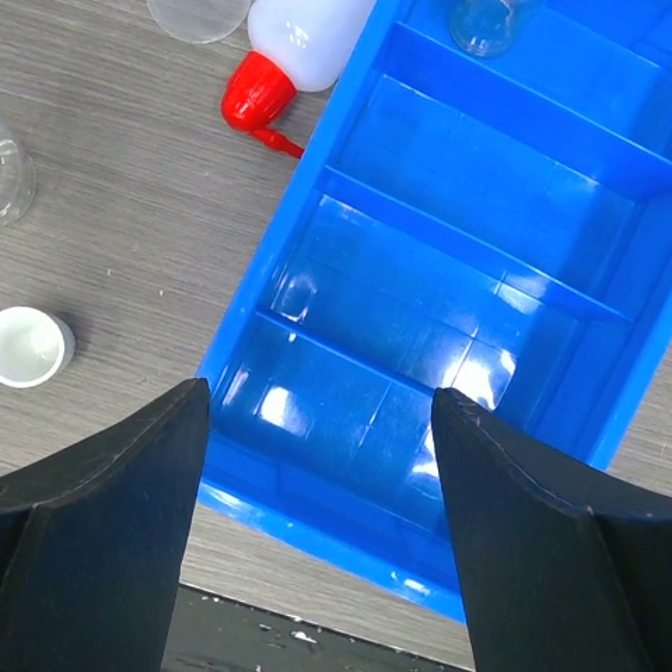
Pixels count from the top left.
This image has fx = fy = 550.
Question: If this photo were flipped top to bottom, which half would the part of the blue divided plastic bin near column 496, row 230 appear in, left or right?
Answer: Right

Question: Suppose you stand behind the camera facing the same way. Which shoulder, right or left, is the blue divided plastic bin near column 496, row 230 farther from?
Answer: Left

